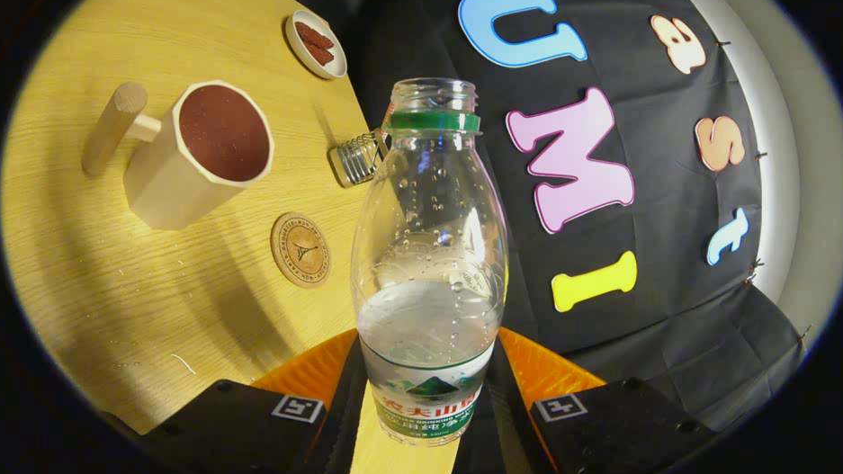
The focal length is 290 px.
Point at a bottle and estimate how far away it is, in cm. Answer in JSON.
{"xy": [428, 254], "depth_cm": 9.1}
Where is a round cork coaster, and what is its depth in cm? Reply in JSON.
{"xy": [300, 252], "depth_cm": 30.2}
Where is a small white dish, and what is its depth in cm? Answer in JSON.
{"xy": [312, 18], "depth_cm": 58.5}
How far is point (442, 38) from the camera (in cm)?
62.1
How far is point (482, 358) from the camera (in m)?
0.10
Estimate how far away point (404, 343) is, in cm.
9.5
